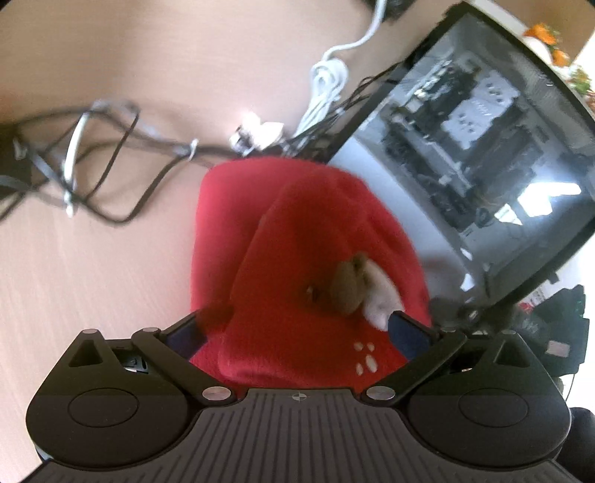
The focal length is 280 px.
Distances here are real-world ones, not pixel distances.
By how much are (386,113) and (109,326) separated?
0.39m

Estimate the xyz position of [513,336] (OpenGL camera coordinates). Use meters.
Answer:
(0.076, -0.031, -0.074)

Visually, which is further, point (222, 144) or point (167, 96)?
point (222, 144)

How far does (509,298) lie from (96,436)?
401mm

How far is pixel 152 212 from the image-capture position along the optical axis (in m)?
0.22

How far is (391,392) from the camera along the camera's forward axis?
6.1 cm

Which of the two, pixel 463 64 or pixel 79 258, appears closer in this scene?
pixel 79 258

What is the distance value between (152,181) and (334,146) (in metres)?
0.26

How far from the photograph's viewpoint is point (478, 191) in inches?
12.40

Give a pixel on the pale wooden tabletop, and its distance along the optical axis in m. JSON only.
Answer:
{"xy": [93, 268], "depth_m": 0.156}

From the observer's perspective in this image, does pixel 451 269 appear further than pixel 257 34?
Yes

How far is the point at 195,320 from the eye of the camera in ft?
0.38

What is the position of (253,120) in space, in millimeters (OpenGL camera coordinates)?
(-55, 164, -335)

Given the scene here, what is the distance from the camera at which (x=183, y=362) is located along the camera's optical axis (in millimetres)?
75

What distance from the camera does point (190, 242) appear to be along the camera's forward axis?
0.772 feet

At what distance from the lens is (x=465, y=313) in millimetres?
330

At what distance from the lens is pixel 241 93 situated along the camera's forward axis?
0.29 m

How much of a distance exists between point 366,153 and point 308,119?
10.3 centimetres
